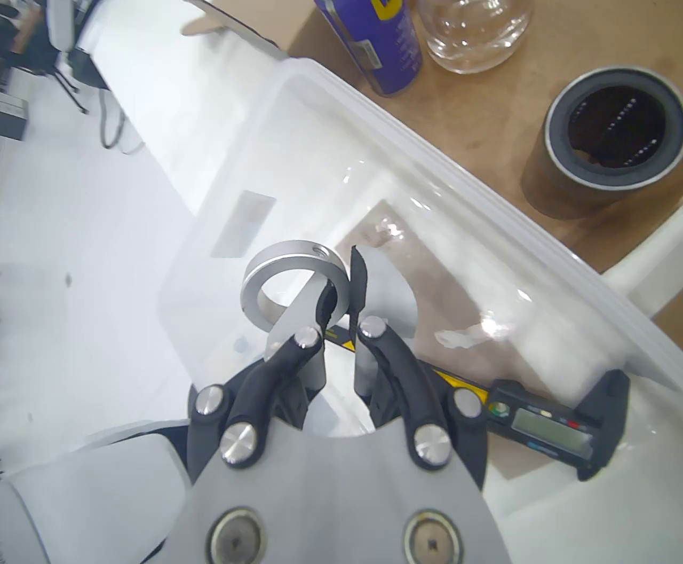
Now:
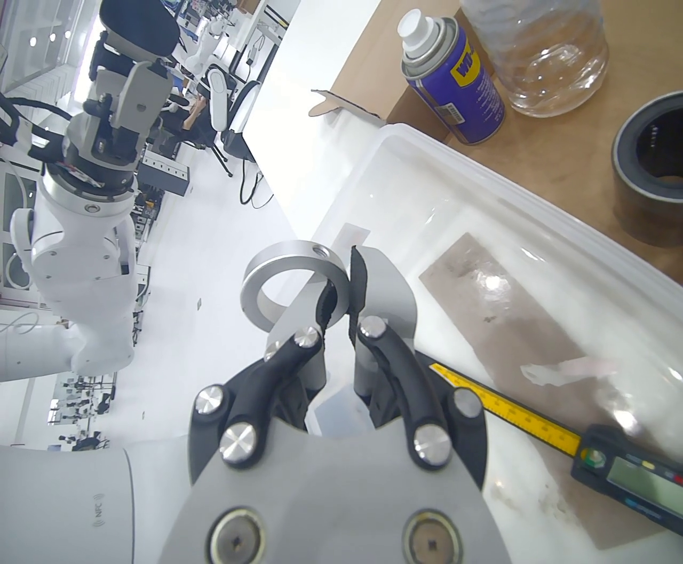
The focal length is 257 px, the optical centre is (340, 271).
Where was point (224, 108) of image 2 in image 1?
[69, 19]
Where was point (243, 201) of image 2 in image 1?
[106, 144]
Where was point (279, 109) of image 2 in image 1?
[141, 22]
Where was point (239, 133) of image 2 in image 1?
[89, 54]
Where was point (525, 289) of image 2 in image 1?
[439, 259]
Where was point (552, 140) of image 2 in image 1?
[468, 101]
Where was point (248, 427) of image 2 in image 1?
on the gripper
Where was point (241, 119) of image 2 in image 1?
[93, 33]
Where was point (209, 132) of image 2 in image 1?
[49, 53]
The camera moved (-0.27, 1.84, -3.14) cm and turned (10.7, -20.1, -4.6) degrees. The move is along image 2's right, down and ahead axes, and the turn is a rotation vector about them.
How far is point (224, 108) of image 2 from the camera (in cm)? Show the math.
In image 1: (69, 19)
Lens distortion: too large to triangulate
Depth by eye ≈ 241.1 cm
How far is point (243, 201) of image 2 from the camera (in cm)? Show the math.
In image 1: (106, 144)
Lens distortion: too large to triangulate
Depth by eye ≈ 273.6 cm
